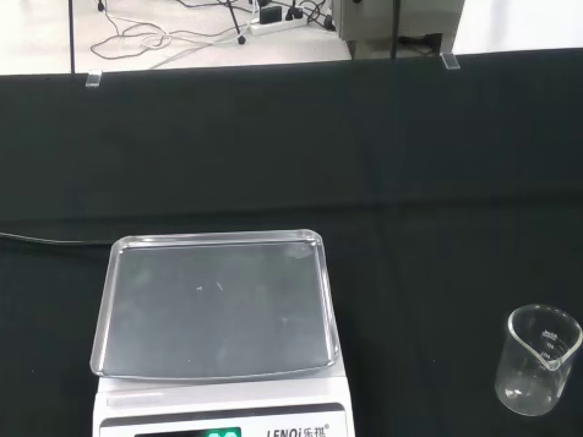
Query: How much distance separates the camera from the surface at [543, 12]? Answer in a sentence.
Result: Measured from the camera, the surface at [543, 12] is 68.4 inches away.
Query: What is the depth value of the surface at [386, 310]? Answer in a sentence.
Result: The surface at [386, 310] is at a depth of 27.3 inches.
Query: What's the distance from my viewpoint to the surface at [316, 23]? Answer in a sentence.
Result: In this image, the depth of the surface at [316, 23] is roughly 113.0 inches.
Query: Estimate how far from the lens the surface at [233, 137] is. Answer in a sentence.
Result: The distance from the camera to the surface at [233, 137] is 36.1 inches.
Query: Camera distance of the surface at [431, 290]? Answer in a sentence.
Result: The camera's distance to the surface at [431, 290] comes out to 28.1 inches.
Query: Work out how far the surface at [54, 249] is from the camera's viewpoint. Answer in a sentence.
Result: The surface at [54, 249] is at a depth of 29.6 inches.
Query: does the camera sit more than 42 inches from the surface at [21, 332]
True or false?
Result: False.
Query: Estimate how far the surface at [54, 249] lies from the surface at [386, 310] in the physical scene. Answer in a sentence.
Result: The surface at [386, 310] and the surface at [54, 249] are 13.3 inches apart.
